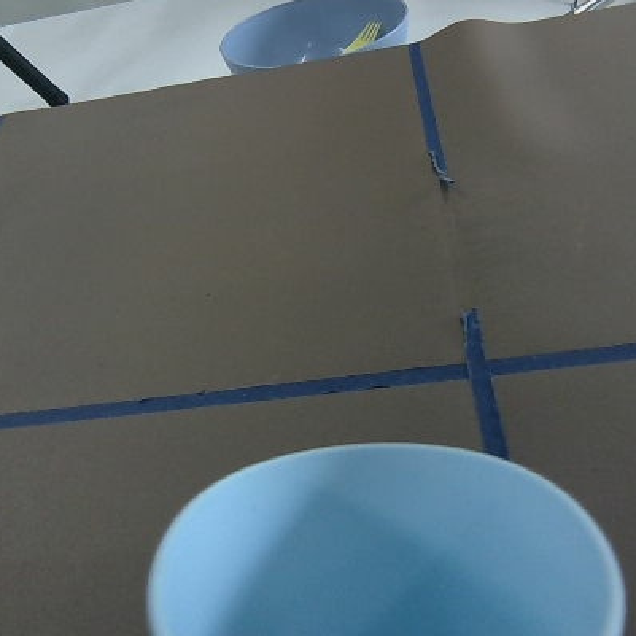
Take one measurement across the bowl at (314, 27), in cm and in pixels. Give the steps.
Physical size: about 19.6 cm
Opposite edges: (219, 47), (407, 9)
Size in the image = sqrt((407 - 219)^2 + (47 - 9)^2) = 192 px
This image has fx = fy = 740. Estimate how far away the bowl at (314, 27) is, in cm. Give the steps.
Distance = focal length * physical size / size in the image = 740 * 19.6 / 192 = 75.5 cm
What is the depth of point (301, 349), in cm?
37.5
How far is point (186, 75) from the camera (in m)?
0.97
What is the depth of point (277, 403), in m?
0.35
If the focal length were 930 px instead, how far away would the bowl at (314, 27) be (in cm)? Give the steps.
Distance = focal length * physical size / size in the image = 930 * 19.6 / 192 = 94.9 cm
